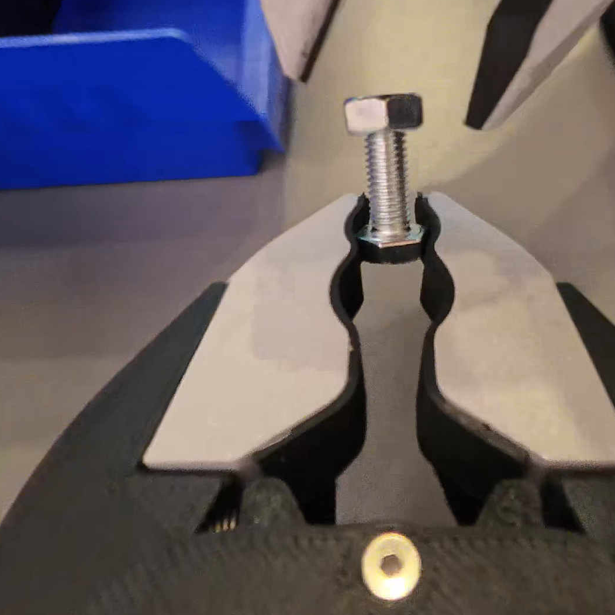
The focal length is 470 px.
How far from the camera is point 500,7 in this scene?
3.33 inches

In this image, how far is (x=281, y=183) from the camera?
0.246 meters

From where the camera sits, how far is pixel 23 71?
6.84 inches

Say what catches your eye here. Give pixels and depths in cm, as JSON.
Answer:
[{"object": "blue bin", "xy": [46, 72], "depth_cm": 17.4}, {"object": "silver nut", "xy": [389, 234], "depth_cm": 10.5}, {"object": "silver bolt", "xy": [384, 163], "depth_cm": 10.0}]

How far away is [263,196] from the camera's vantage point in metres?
0.246

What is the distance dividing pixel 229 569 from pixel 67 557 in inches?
0.80

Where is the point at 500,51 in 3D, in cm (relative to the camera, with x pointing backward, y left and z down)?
(-8.5, -4.0, -5.3)

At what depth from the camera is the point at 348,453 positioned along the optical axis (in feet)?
0.261

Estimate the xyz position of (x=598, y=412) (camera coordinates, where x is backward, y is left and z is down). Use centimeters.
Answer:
(-6.5, -4.3, 1.5)

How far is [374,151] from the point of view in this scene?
10.0 cm

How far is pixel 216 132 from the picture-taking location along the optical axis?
0.689 ft

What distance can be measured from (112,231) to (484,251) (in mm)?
209

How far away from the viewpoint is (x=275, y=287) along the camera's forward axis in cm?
9.5
